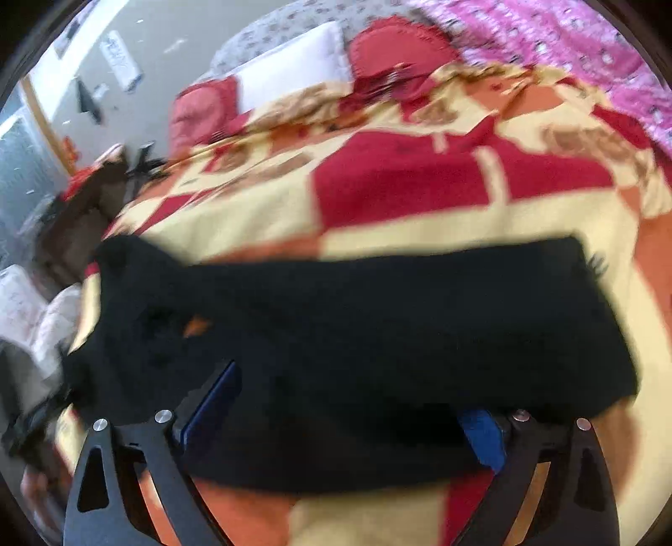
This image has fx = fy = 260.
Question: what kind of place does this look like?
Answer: a bedroom

Question: Which one is deeper in the image, point (149, 372) or the spot @ (378, 327)?
Answer: Point (149, 372).

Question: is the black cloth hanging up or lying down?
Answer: it's lying down, spread out a bit unevenly.

Question: Range to point (193, 302)? (Unit: inches)
Answer: About 7.0 in.

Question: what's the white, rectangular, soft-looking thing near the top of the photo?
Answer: a pillow or cushion

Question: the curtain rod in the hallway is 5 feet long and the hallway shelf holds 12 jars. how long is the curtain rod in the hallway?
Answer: 5 feet

Question: How far into the scene is point (434, 199), counting from the camera? (Unit: inches)
Answer: About 6.1 in.

